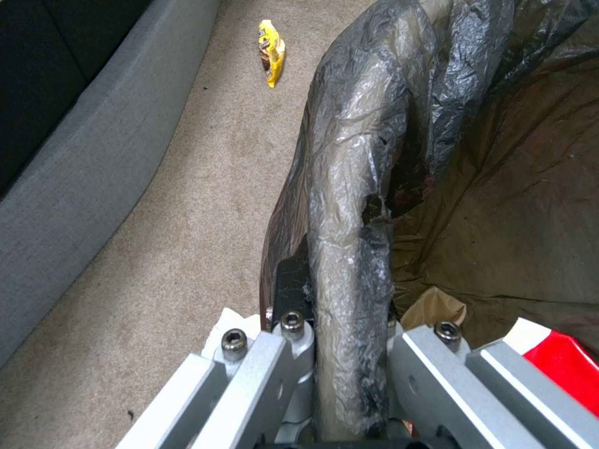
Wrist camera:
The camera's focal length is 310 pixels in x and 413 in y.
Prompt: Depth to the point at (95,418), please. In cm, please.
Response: 45.7 cm.

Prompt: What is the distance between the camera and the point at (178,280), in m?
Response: 0.553 m.

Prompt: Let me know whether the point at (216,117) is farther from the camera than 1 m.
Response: No.

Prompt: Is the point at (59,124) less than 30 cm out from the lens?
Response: No.

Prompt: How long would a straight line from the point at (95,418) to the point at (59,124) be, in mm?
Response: 347 mm.

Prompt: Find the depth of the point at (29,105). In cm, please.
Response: 43.3 cm.

